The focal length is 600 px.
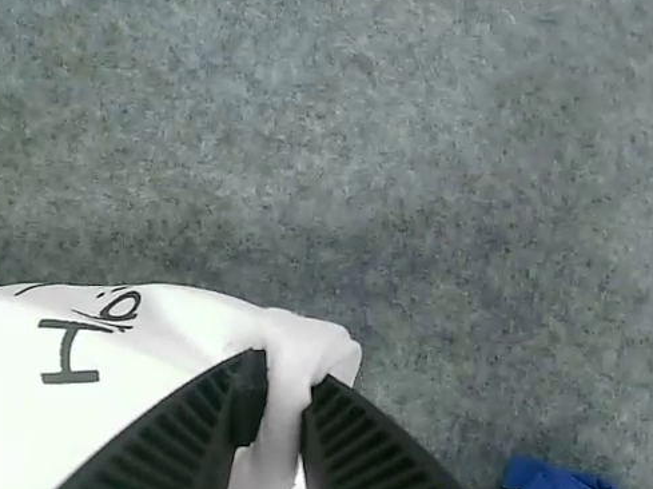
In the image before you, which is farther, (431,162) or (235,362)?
(431,162)

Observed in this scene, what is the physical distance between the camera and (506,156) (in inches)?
11.04

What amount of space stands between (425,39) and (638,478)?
224 millimetres

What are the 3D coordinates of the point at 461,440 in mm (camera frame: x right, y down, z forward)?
(59, 85, 261)

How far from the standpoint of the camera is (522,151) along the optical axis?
0.926 feet

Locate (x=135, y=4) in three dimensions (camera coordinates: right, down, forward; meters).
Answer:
(-0.080, -0.100, 0.255)

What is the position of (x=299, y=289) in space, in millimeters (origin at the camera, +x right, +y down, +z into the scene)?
(-11, 19, 255)

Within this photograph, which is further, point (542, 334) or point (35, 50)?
point (542, 334)

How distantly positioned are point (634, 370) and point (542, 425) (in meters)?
0.053

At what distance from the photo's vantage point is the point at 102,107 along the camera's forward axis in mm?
248

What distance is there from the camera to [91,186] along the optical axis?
0.798 feet

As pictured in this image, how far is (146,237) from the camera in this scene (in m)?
0.245

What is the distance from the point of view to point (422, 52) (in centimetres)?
27.8

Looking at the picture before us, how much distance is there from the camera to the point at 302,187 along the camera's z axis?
260 mm

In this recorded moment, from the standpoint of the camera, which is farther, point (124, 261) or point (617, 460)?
point (617, 460)

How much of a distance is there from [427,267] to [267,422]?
0.156 m

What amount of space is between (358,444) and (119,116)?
0.192m

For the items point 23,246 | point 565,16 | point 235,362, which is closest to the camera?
point 235,362

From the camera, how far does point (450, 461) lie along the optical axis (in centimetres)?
25.9

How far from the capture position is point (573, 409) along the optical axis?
0.273 meters

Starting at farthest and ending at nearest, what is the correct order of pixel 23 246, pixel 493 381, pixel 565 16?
pixel 565 16 > pixel 493 381 > pixel 23 246

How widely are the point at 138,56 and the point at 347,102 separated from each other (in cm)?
9.0

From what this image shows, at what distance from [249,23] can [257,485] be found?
0.656 ft
